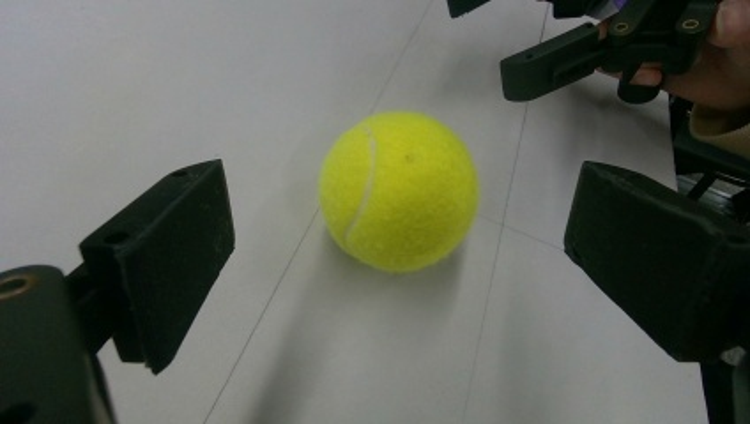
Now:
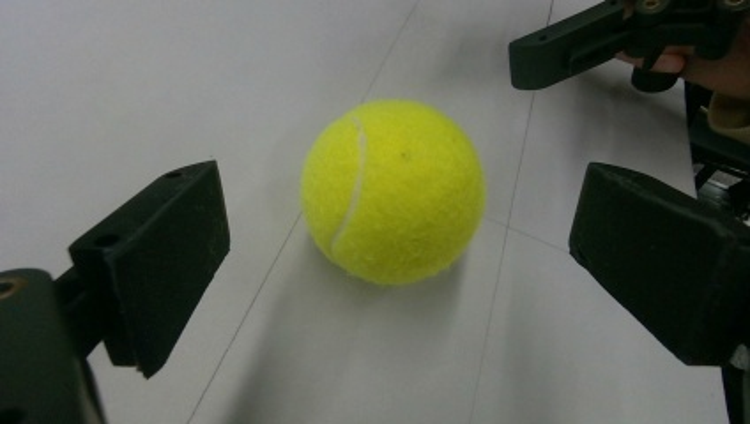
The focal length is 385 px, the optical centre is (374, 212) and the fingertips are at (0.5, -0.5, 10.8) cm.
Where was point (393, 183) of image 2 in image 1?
[399, 181]
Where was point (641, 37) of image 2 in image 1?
[614, 56]
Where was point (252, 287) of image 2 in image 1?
[274, 275]
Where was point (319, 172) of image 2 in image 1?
[335, 172]
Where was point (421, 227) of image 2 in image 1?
[423, 218]
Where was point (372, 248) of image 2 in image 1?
[381, 236]
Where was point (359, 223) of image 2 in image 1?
[370, 215]
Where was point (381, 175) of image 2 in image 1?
[388, 174]
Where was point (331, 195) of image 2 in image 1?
[346, 192]
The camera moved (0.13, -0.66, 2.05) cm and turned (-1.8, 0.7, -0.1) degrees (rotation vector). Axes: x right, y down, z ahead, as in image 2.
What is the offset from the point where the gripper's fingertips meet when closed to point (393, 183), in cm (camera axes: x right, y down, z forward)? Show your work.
Match in image 1: (399, 181)
Lens distortion: small
With the camera's turn undone = (399, 181) rotated by (1.8, -0.7, 0.1) degrees = (394, 169)
Shift in y = 169 − 183 = -14 px
Pixels from centre = 169 − 212 = -43 px
Depth = (focal length × move down − pixels from centre × move ahead) / shift = (385 × (-0.66) − (-43) × 2.05) / (-14) = (-254.1 − (-88.15)) / (-14) = -165.95 / (-14) = 11.9 cm
Right of the camera = (x − centre x) × depth / focal length = (393 − 374) × 11.9 / 385 = 0.6 cm
Down from the camera = (y − centre y) × depth / focal length = (183 − 212) × 11.9 / 385 = -0.9 cm
From the fingertips = (right, down, depth) − fingertips = (0.6, -0.9, 11.9) − (0.5, -0.5, 10.8) = (0.1, -0.4, 1.1) cm
If I closed now, would that point be between the fingertips? maybe
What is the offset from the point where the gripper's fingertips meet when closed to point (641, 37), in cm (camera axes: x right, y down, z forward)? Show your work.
Match in image 1: (614, 56)
Lens distortion: small
With the camera's turn undone = (614, 56) rotated by (1.8, -0.7, 0.1) degrees = (611, 43)
Shift in x = 611 − 641 = -30 px
Pixels from centre = 611 − 374 = 237 px
Depth = (focal length × move right − pixels from centre × move ahead) / shift = (385 × 0.13 − 237 × 2.05) / (-30) = (50.05 − 485.85) / (-30) = -435.8 / (-30) = 14.5 cm
Right of the camera = (x − centre x) × depth / focal length = (641 − 374) × 14.5 / 385 = 10.1 cm
Down from the camera = (y − centre y) × depth / focal length = (37 − 212) × 14.5 / 385 = -6.6 cm
From the fingertips = (right, down, depth) − fingertips = (10.1, -6.6, 14.5) − (0.5, -0.5, 10.8) = (9.6, -6.1, 3.7) cm
If I closed now, would that point be between the fingertips? no
